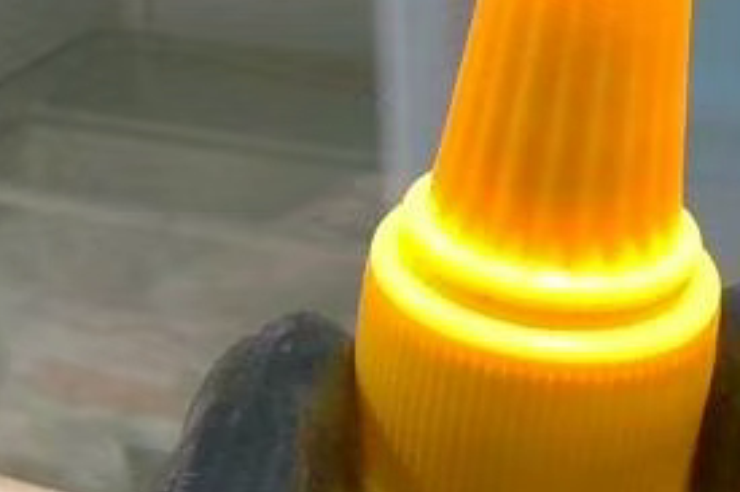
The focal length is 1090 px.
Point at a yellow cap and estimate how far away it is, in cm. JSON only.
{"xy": [539, 278], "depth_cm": 7.2}
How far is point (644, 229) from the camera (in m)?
0.07
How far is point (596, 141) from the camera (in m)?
0.07
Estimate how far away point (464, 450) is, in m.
0.08
